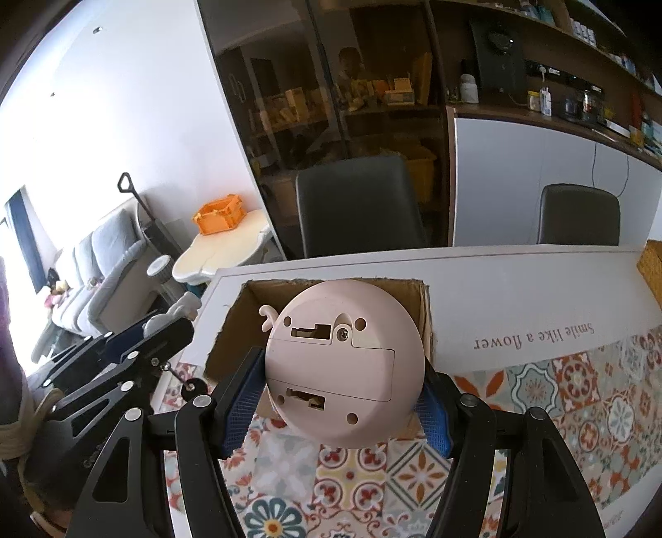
Q: Find the depth of the spot at pixel (217, 188). Roughly is fine.
A: roughly 1436 millimetres
Q: Work out how far the white table at pixel (517, 290) is from the camera's viewpoint. Roughly is fine.
A: roughly 400 millimetres
Q: ok so the spot at pixel (326, 462) and the round pink toy at pixel (346, 364), which one is further away from the camera in this shot
A: the spot at pixel (326, 462)
Q: Tell me the distance from the viewpoint to the spot at pixel (236, 169). Roughly is fine.
A: roughly 1339 millimetres
